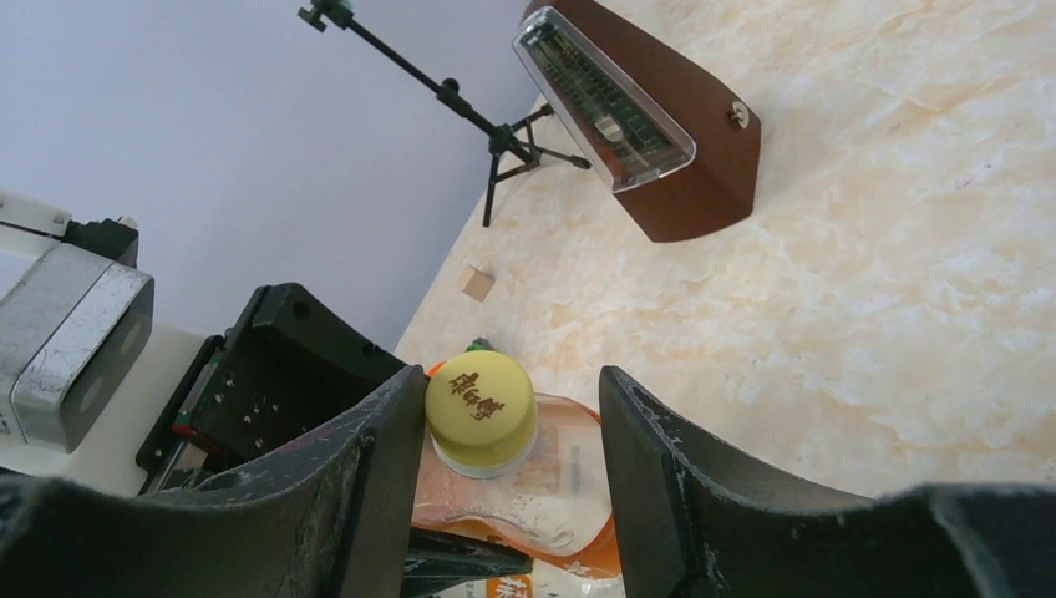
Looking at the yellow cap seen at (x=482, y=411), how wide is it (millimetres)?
28 millimetres

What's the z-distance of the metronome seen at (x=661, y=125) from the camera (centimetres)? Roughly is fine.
36 centimetres

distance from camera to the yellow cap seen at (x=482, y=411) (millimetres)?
138 millimetres

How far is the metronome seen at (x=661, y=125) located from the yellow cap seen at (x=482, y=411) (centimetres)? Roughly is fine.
29 centimetres

